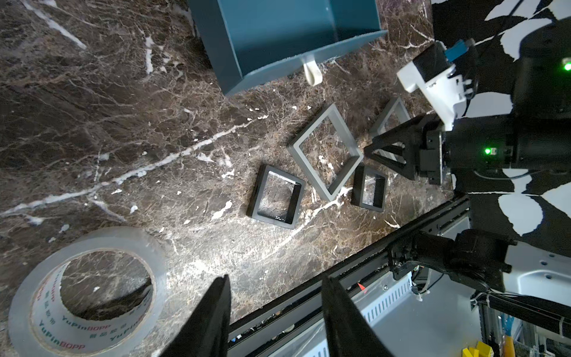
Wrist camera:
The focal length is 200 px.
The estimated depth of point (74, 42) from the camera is 193 mm.
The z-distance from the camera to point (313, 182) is 319 mm.
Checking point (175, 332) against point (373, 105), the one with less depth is point (175, 332).
